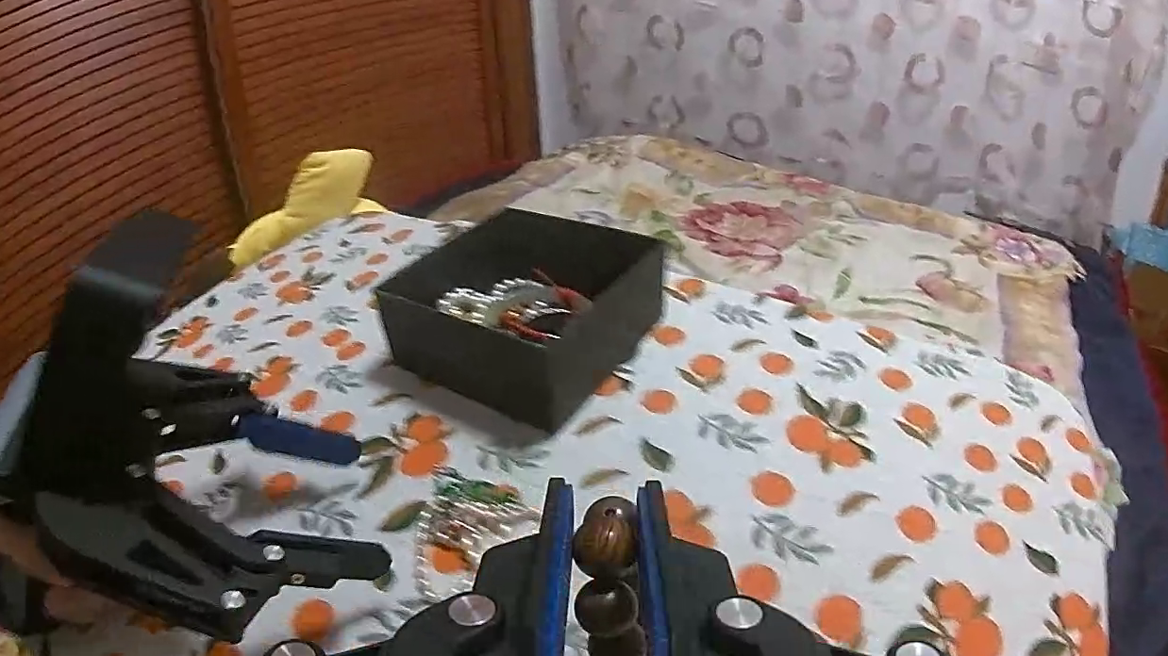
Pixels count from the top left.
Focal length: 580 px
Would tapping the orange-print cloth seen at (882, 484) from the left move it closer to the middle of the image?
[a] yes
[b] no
[b] no
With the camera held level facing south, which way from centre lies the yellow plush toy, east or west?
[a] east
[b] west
[a] east
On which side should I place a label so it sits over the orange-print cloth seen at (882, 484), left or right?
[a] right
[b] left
[a] right
